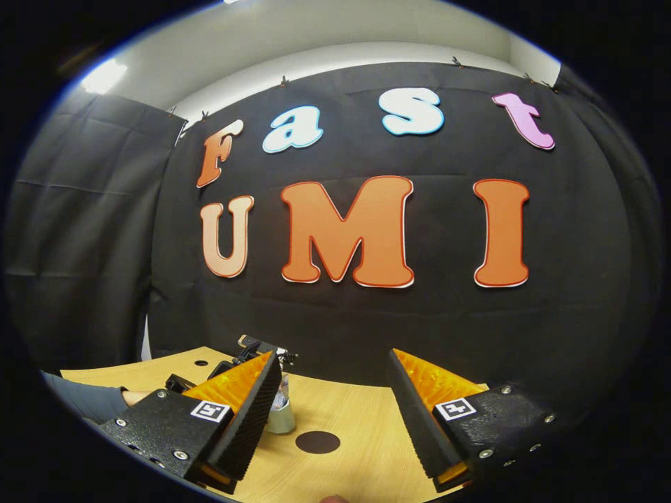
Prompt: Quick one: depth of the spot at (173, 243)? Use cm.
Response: 78 centimeters

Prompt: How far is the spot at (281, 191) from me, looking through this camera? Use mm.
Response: 625 millimeters

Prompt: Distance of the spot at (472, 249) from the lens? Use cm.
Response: 44 centimeters

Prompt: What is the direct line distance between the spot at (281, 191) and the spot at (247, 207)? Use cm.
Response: 14 centimeters

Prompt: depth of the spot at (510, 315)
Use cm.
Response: 40 centimeters

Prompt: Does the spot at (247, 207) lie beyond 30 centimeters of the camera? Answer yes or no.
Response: yes

